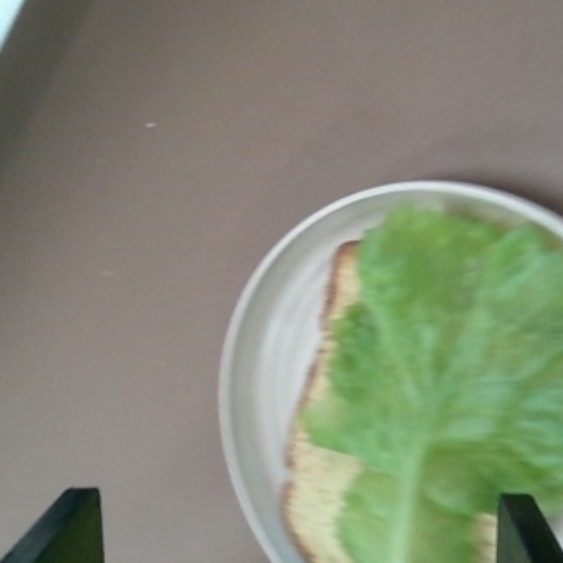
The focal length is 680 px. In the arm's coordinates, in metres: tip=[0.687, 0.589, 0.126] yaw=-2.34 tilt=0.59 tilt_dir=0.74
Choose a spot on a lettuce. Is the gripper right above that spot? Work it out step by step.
Lettuce: at (495, 372)
Where the gripper would land: (449, 418)
Offset right in the picture ≈ 0.014 m
Offset up in the picture ≈ 0.016 m
Picture right, in the arm's axes = (cos(yaw), sin(yaw)) = (cos(-2.34), sin(-2.34)) = (-0.696, -0.718)
Picture up, in the arm's axes = (-sin(yaw), cos(yaw)) = (0.718, -0.696)
Move = offset right * picture right + offset up * picture up = 0.014 * (-0.696, -0.718) + 0.016 * (0.718, -0.696) = (0.002, -0.021) m
New position = tip + move = (0.687, 0.589) + (0.002, -0.021) = (0.689, 0.568) m
Distance to move = sqrt(0.002^2 + (-0.021)^2) = 0.021 m
Lined up (within 0.02 m)? 0.021 >= 0.02, so no
